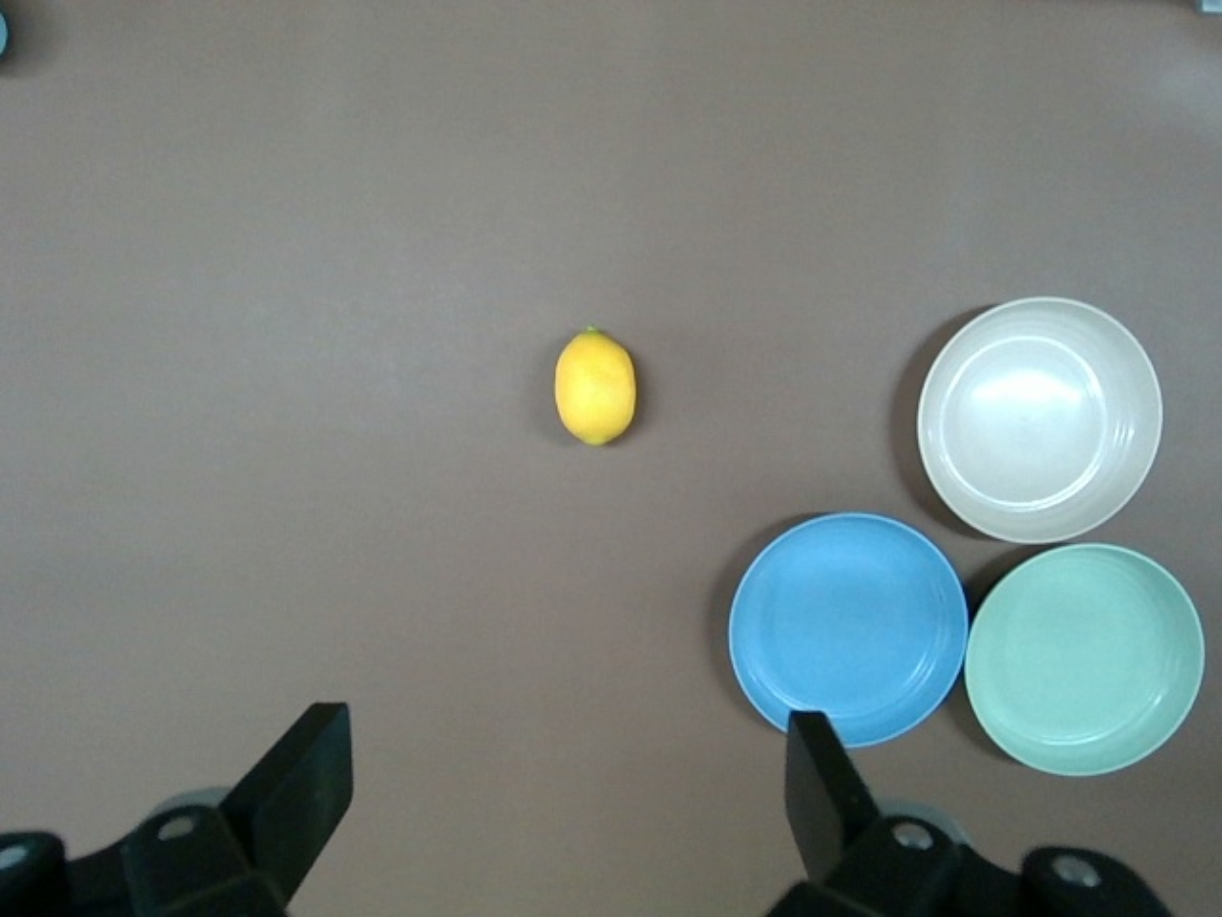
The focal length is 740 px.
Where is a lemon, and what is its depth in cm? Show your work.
Pixel: (596, 386)
Edge pixels: (596, 329), (596, 446)
Span in the image = 446 - 329 = 117 px
Actual span ~ 9.0 cm
Depth = focal length * actual span / span in the image = 740 * 9.0 / 117 = 56.9 cm
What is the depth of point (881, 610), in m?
0.62
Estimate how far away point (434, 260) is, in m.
0.61
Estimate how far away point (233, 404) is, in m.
0.62
